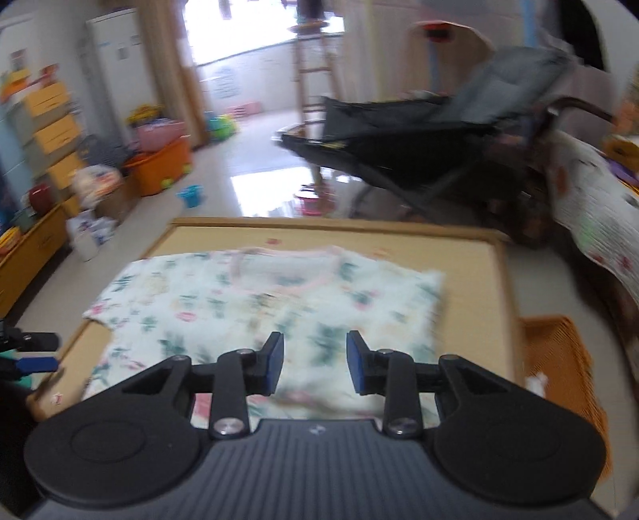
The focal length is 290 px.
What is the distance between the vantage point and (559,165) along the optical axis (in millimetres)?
687

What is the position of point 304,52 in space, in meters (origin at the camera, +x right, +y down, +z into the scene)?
(-0.155, -2.938, 3.294)

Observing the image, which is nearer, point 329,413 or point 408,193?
point 329,413

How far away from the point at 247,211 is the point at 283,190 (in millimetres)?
247

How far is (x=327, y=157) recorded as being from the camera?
694mm

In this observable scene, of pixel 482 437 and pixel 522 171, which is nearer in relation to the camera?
pixel 482 437

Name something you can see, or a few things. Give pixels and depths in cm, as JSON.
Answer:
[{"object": "orange basket", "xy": [559, 360], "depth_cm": 48.1}, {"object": "low wooden table", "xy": [471, 280], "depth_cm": 27.3}]

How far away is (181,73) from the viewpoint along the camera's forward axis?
231.3 cm

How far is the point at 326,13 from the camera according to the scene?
254.9cm

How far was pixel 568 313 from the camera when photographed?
676mm

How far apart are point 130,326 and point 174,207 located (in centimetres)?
165.9

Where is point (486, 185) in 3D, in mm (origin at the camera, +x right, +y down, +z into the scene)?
(726, -347, 1076)

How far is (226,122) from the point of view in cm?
285.9

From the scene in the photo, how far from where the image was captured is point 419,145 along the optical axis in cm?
63.2

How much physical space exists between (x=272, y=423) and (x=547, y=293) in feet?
3.447

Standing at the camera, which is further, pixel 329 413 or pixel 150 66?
pixel 150 66

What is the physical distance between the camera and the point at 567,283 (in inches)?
29.90

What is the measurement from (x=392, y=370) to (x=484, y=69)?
3.768 ft
